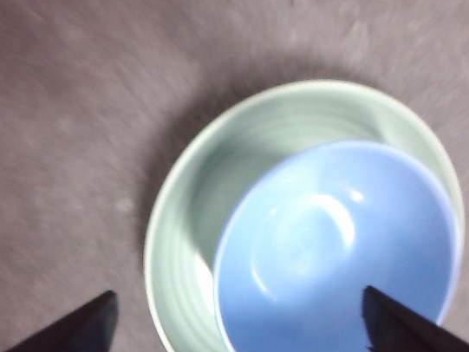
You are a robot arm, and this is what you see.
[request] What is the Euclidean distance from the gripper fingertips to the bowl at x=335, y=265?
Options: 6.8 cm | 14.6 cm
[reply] 14.6 cm
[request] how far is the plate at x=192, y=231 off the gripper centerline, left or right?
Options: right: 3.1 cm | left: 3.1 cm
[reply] left: 3.1 cm
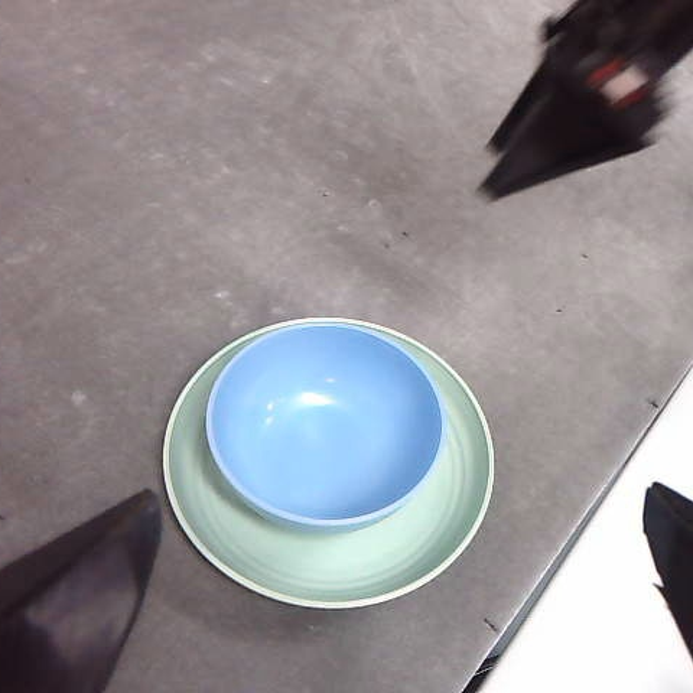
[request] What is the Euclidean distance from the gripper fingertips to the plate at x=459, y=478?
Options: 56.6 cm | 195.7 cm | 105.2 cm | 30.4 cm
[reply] 30.4 cm
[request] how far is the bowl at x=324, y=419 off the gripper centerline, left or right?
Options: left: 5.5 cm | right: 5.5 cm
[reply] left: 5.5 cm
